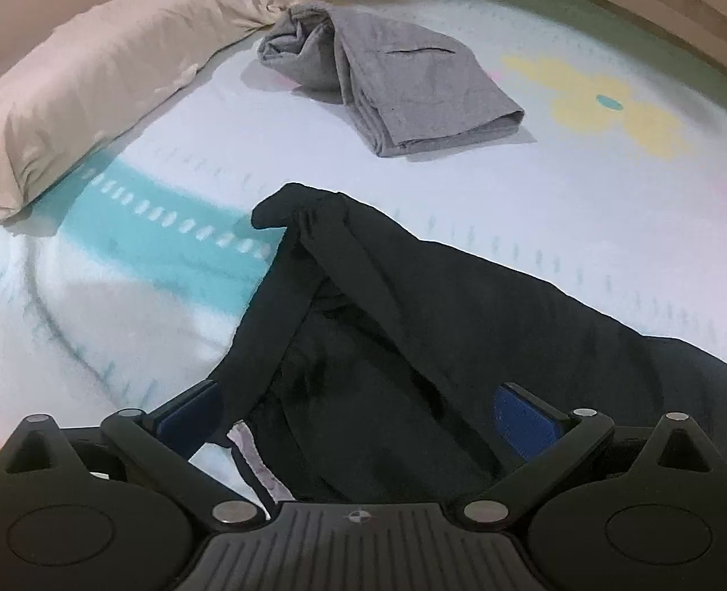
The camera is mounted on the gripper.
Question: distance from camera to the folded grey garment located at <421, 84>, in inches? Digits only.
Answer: 15.3

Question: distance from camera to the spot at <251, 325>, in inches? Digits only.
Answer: 10.1

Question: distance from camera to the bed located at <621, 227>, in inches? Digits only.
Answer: 14.8

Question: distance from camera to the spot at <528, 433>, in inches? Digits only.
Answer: 4.3

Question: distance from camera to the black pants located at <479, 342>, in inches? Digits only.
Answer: 10.4

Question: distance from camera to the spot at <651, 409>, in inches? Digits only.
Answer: 9.3

